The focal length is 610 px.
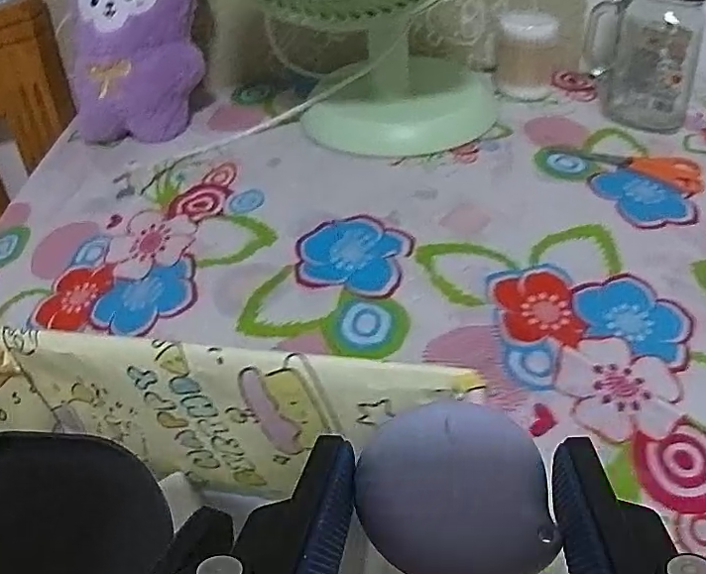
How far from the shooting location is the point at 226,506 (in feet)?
0.818

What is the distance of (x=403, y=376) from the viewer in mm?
189

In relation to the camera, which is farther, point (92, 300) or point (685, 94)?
point (685, 94)

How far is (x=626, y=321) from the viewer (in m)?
0.321

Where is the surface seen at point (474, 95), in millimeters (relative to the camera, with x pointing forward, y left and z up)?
(502, -101, 166)

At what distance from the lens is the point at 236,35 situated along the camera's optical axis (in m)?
0.583

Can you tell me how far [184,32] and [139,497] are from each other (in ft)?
1.595

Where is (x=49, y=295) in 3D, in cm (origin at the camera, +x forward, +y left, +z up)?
(38.9, 21.4, -0.5)

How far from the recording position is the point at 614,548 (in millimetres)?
78

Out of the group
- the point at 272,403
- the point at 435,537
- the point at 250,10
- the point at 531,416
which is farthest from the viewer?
the point at 250,10

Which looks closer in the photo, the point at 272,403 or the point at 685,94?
the point at 272,403

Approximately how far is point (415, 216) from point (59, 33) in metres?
0.462

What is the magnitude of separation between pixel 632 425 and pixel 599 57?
45.0 centimetres

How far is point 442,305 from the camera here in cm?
34.5

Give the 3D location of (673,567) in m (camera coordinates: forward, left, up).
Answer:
(0.069, -0.043, -0.039)

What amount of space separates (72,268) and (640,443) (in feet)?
1.247

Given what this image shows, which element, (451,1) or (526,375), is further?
(451,1)

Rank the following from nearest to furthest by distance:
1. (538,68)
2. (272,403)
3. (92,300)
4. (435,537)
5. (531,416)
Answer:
(435,537), (272,403), (531,416), (92,300), (538,68)

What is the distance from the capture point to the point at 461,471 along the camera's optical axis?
11.3cm

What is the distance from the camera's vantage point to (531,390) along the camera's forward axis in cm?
29.5

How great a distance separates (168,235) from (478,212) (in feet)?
0.716

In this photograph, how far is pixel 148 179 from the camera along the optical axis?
48.3cm

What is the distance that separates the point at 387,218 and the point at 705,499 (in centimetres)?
26.7
